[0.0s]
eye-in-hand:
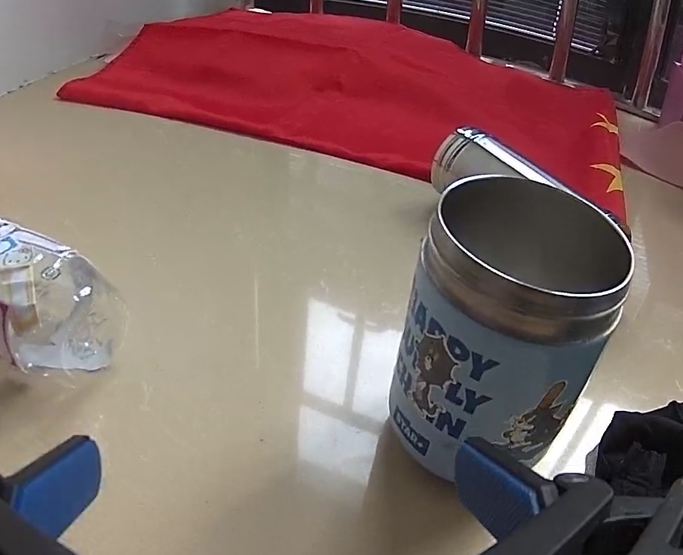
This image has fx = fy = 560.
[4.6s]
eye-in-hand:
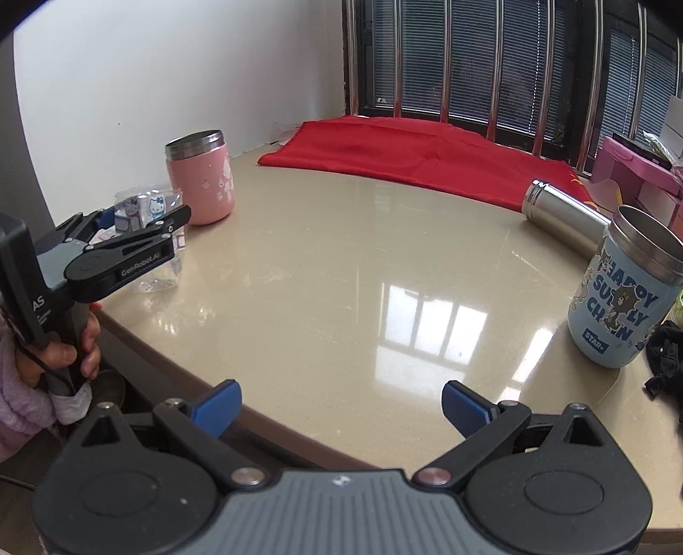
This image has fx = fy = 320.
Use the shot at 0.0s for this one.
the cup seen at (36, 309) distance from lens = 22.9 cm.
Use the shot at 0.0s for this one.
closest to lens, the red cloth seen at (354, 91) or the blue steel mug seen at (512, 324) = The blue steel mug.
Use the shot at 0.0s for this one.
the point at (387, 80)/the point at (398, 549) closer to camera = The point at (398, 549).
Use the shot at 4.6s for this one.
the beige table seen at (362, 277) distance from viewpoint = 29.1 cm.
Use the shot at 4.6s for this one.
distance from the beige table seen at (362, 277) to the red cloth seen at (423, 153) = 38.4 cm.
